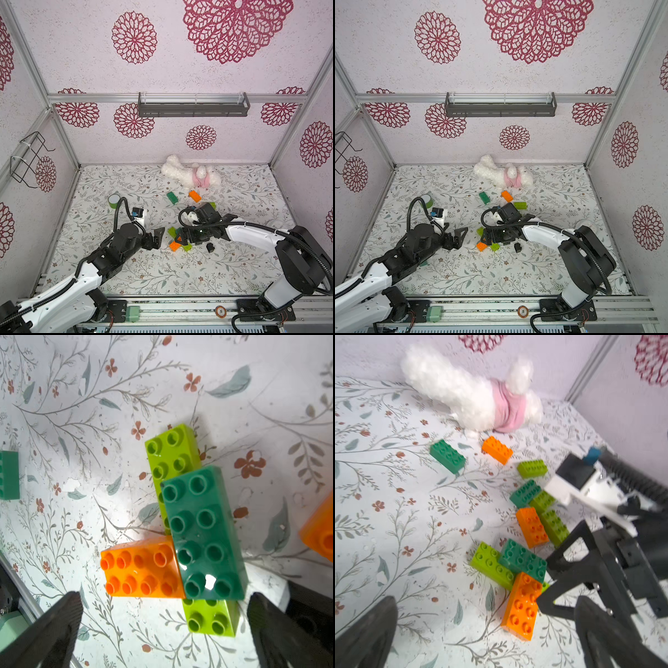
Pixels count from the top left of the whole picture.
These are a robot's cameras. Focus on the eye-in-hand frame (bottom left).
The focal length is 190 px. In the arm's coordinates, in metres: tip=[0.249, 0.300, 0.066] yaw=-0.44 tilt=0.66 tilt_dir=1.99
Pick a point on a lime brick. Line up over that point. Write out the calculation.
Lime brick: at (171, 450)
Where the gripper would land: (180, 589)
Offset right in the picture ≈ -0.013 m
Offset up in the picture ≈ 0.078 m
Picture right, in the arm's axes = (cos(yaw), sin(yaw)) = (cos(-0.44), sin(-0.44)) = (0.905, -0.426)
Picture up, in the arm's axes = (-sin(yaw), cos(yaw)) = (0.426, 0.905)
Move = offset right × picture right + offset up × picture up = -0.013 × (0.905, -0.426) + 0.078 × (0.426, 0.905) = (0.021, 0.076) m
Target = tip + move = (0.249, 0.300) + (0.021, 0.076) = (0.270, 0.376) m
Distance to move = √(0.021² + 0.076²) = 0.079 m
Lined up to begin with (within 0.02 m)? 0.079 ≥ 0.02, so no
